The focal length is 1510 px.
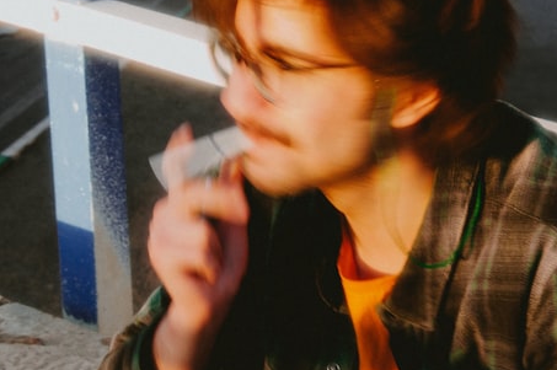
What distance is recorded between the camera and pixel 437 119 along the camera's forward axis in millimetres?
1581

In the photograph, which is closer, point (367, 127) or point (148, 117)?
point (367, 127)

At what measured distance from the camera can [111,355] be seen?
1787mm

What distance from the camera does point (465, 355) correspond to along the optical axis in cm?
158

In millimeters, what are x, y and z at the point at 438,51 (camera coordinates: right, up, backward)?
(163, 137, -1535)

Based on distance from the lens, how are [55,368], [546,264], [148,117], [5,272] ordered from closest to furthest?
[546,264]
[55,368]
[5,272]
[148,117]

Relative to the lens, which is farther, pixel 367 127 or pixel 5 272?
pixel 5 272

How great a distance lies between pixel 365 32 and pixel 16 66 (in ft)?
18.3

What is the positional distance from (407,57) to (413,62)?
0.03ft

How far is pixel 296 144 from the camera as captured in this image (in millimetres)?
1559

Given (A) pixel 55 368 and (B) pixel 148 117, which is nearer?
(A) pixel 55 368

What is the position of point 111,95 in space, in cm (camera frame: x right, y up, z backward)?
(-33, 18, -303)

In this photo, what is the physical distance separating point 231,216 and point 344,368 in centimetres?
21

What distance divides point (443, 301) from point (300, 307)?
20cm

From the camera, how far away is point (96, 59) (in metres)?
2.96

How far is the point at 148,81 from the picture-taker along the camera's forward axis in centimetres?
662

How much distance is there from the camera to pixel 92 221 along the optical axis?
10.2ft

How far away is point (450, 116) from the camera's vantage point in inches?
62.2

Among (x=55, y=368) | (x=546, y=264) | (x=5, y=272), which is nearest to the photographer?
(x=546, y=264)

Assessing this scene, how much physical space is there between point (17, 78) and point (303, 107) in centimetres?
537

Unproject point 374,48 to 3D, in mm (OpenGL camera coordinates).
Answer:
(95, 136, -1494)

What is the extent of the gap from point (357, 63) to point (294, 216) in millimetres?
277

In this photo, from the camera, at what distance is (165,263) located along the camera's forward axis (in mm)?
1620
